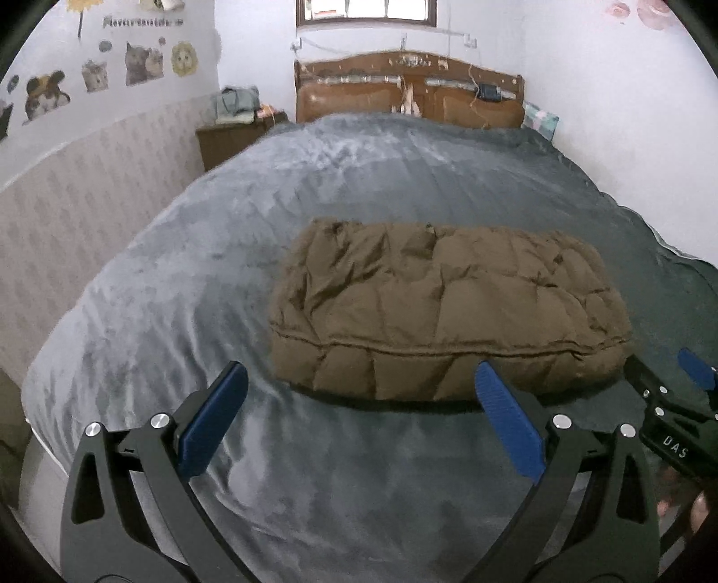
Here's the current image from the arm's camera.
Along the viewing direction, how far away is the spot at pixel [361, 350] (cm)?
It's roughly 25.2 centimetres from the lens.
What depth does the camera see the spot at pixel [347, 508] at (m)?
About 0.197 metres.
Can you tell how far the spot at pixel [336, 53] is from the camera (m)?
Roughly 1.561 metres from the viewpoint.
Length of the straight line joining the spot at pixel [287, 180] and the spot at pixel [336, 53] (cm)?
I'd say 168.8 centimetres.
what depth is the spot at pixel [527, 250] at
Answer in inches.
I'd estimate 12.7 inches.
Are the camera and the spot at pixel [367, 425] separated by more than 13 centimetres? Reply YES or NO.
YES
